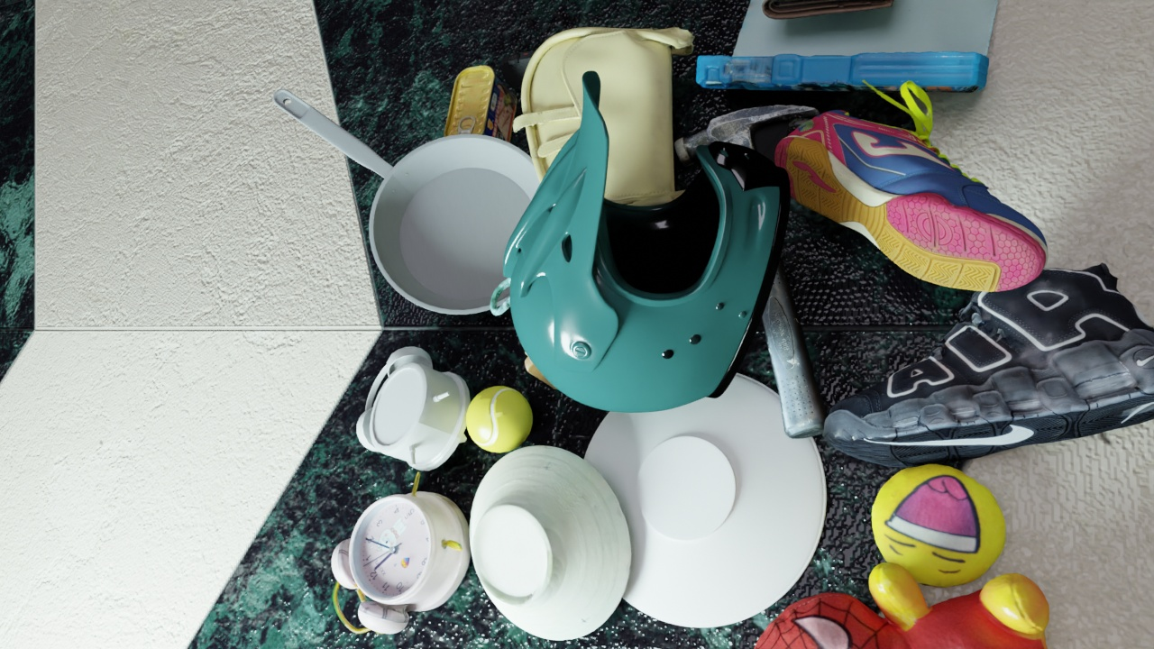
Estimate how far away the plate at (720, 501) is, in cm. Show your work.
Opposite edges: (690, 403), (748, 619)
Real span across the line of sight ≈ 19.6 cm
Apparent span = √((748 - 690)² + (619 - 403)²) = 224 px
Focal length ≈ 830 px
Distance = focal length · real span / apparent span = 830 · 19.6 / 224 = 72.6 cm
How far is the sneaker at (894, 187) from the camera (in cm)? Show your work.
Opposite edges: (834, 111), (983, 292)
Real span across the line of sight ≈ 18.5 cm
Apparent span = √((983 - 834)² + (292 - 111)²) = 234 px
Distance = focal length · real span / apparent span = 830 · 18.5 / 234 = 65.6 cm
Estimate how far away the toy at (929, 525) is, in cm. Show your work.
Opposite edges: (871, 525), (1005, 525)
Real span across the line of sight ≈ 10.3 cm
Apparent span = 1005 - 871 = 134 px
Distance = focal length · real span / apparent span = 830 · 10.3 / 134 = 63.8 cm
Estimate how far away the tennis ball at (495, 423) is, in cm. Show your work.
Opposite edges: (498, 385), (498, 453)
Real span across the line of sight ≈ 6.7 cm
Apparent span = 453 - 385 = 68 px
Distance = focal length · real span / apparent span = 830 · 6.7 / 68 = 81.8 cm
